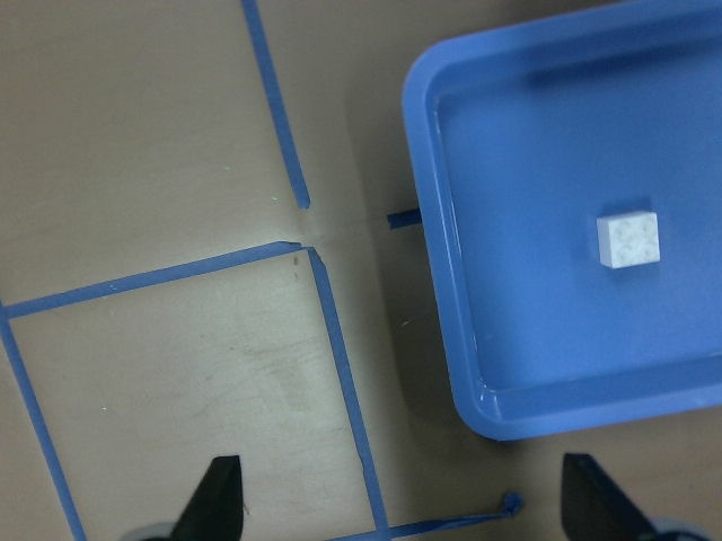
Query: What's the forward offset of the block at pixel (627, 236) from the fingertips along the tool axis in meters?
Result: About 0.196 m along the axis.
Query: Still short of the shallow blue plastic tray at pixel (549, 124) after the jaws advance 0.3 m straight ahead? True or false?
Result: False
Query: Based on the wrist camera image, which vertical direction must the end effector shift to point directly at the shallow blue plastic tray at pixel (549, 124)?
Result: Looks like up.
Query: State the up/down offset of the block at pixel (627, 236) from the gripper's pointing line in the tool frame. Measure in meters.
Result: You need 0.060 m up.
